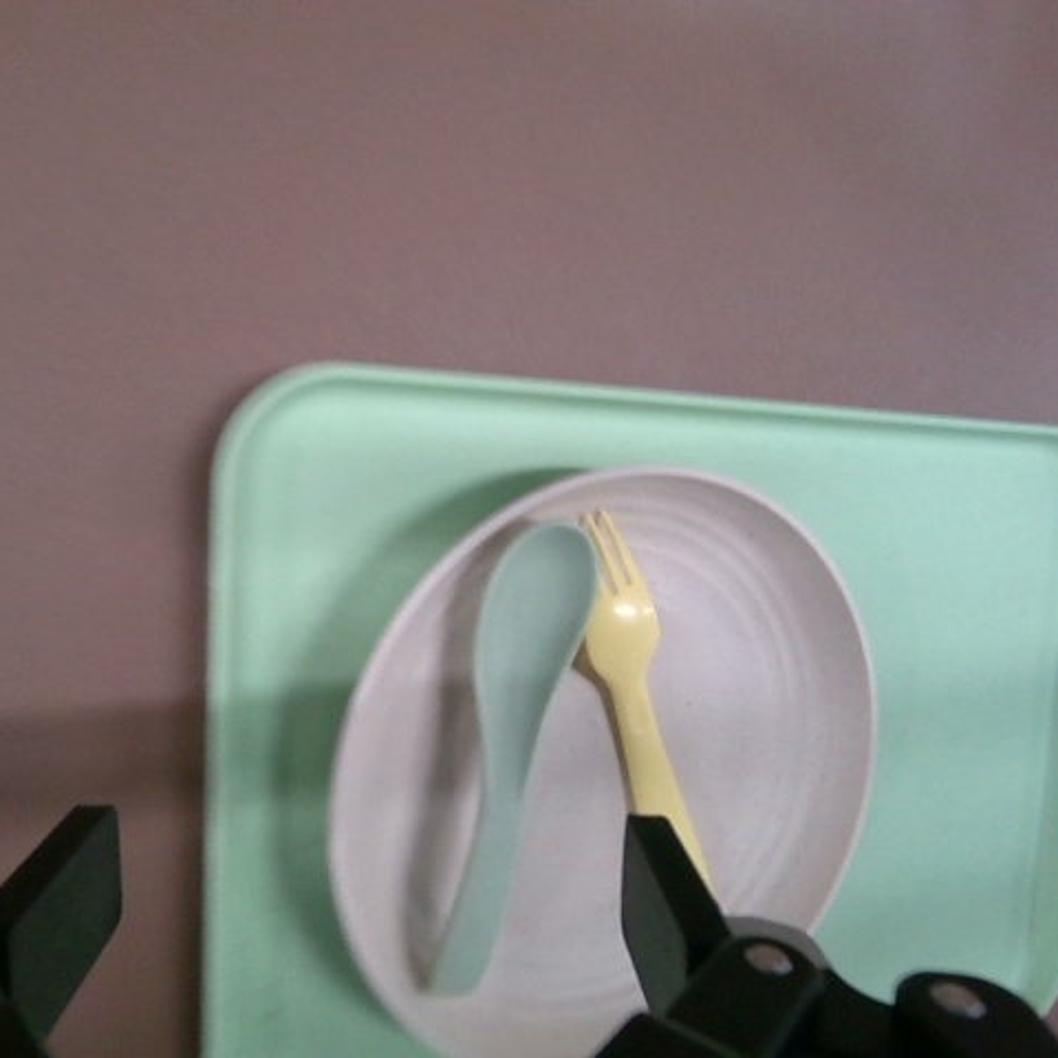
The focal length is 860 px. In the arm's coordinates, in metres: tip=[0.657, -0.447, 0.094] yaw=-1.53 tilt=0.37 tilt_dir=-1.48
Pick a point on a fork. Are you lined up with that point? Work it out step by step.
Fork: at (622, 633)
Going straight down, the gripper lands at: (281, 738)
Gap right in the image ~ 0.104 m
Gap up in the image ~ 0.024 m
Image right, in the arm's axes = (cos(yaw), sin(yaw)) = (cos(-1.53), sin(-1.53)) = (0.041, -0.999)
Image up, in the arm's axes = (-sin(yaw), cos(yaw)) = (0.999, 0.041)
Move = gap right * image right + gap up * image up = 0.104 * (0.041, -0.999) + 0.024 * (0.999, 0.041) = (0.028, -0.103) m
Target = tip + move = (0.657, -0.447) + (0.028, -0.103) = (0.685, -0.550) m
Distance to move = sqrt(0.028**2 + (-0.103)**2) = 0.107 m
Lined up (within 0.02 m)? 0.107 >= 0.02, so no
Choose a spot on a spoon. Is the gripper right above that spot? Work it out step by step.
Spoon: at (538, 596)
Going straight down, the gripper lands at: (281, 738)
Gap right in the image ~ 0.073 m
Gap up in the image ~ 0.038 m
Image right, in the arm's axes = (cos(yaw), sin(yaw)) = (cos(-1.53), sin(-1.53)) = (0.041, -0.999)
Image up, in the arm's axes = (-sin(yaw), cos(yaw)) = (0.999, 0.041)
Move = gap right * image right + gap up * image up = 0.073 * (0.041, -0.999) + 0.038 * (0.999, 0.041) = (0.041, -0.071) m
Target = tip + move = (0.657, -0.447) + (0.041, -0.071) = (0.698, -0.518) m
Distance to move = sqrt(0.041**2 + (-0.071)**2) = 0.082 m
Lined up (within 0.02 m)? 0.082 >= 0.02, so no
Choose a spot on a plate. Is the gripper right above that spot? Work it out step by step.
Plate: at (759, 673)
Going straight down, the gripper lands at: (281, 738)
Gap right in the image ~ 0.167 m
Gap up in the image ~ 0.003 m
Image right, in the arm's axes = (cos(yaw), sin(yaw)) = (cos(-1.53), sin(-1.53)) = (0.041, -0.999)
Image up, in the arm's axes = (-sin(yaw), cos(yaw)) = (0.999, 0.041)
Move = gap right * image right + gap up * image up = 0.167 * (0.041, -0.999) + 0.003 * (0.999, 0.041) = (0.010, -0.167) m
Target = tip + move = (0.657, -0.447) + (0.010, -0.167) = (0.667, -0.614) m
Distance to move = sqrt(0.010**2 + (-0.167)**2) = 0.167 m
Lined up (within 0.02 m)? 0.167 >= 0.02, so no
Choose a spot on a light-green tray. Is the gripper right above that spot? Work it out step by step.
Light-green tray: at (970, 530)
Going straight down, the gripper lands at: (281, 738)
Gap right in the image ~ 0.286 m
Gap up in the image ~ 0.048 m
Image right, in the arm's axes = (cos(yaw), sin(yaw)) = (cos(-1.53), sin(-1.53)) = (0.041, -0.999)
Image up, in the arm's axes = (-sin(yaw), cos(yaw)) = (0.999, 0.041)
Move = gap right * image right + gap up * image up = 0.286 * (0.041, -0.999) + 0.048 * (0.999, 0.041) = (0.060, -0.284) m
Target = tip + move = (0.657, -0.447) + (0.060, -0.284) = (0.717, -0.731) m
Distance to move = sqrt(0.060**2 + (-0.284)**2) = 0.290 m
Lined up (within 0.02 m)? 0.290 >= 0.02, so no
